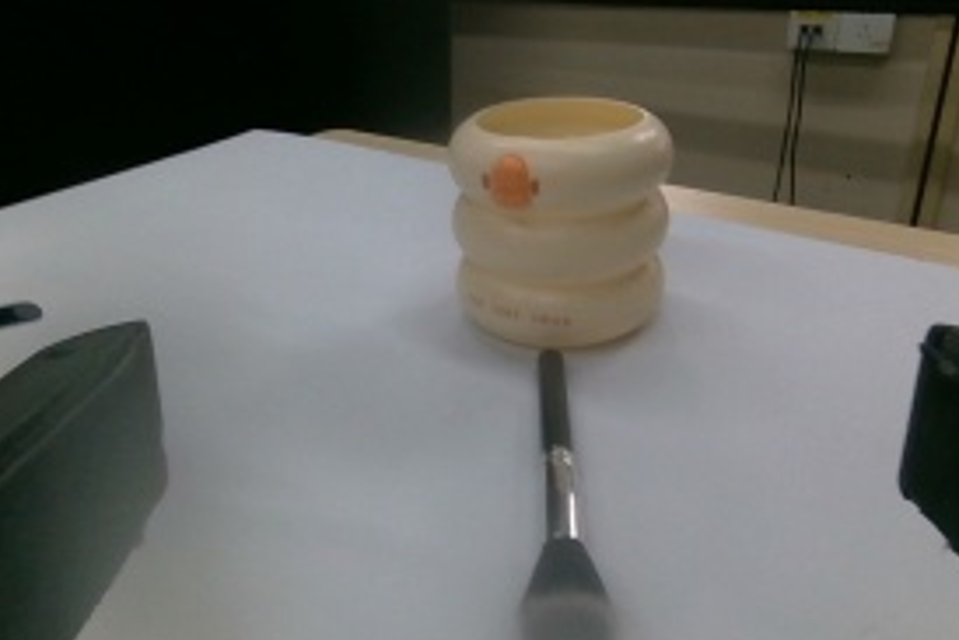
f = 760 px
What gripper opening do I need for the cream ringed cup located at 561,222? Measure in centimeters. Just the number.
9.7
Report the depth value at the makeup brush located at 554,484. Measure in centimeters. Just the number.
26.0
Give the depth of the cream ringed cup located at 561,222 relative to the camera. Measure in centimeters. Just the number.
32.4
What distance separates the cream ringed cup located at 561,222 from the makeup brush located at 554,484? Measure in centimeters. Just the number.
11.6
